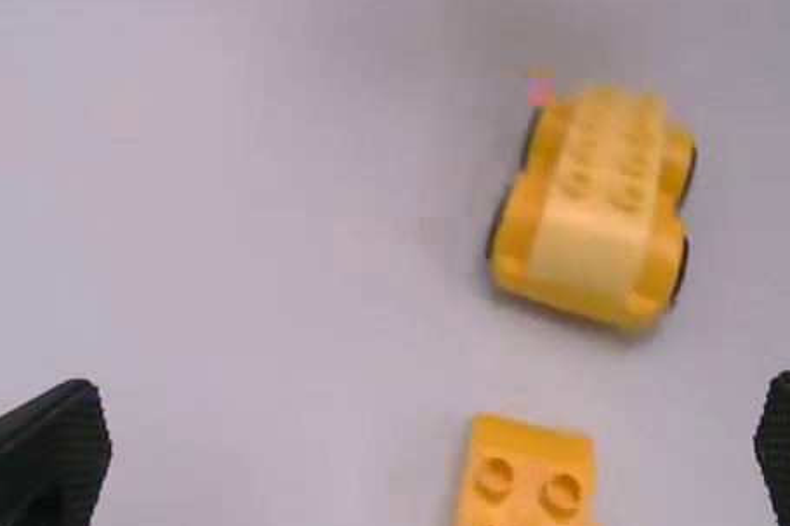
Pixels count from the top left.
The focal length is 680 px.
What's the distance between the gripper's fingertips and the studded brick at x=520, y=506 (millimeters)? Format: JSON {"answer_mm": 88}
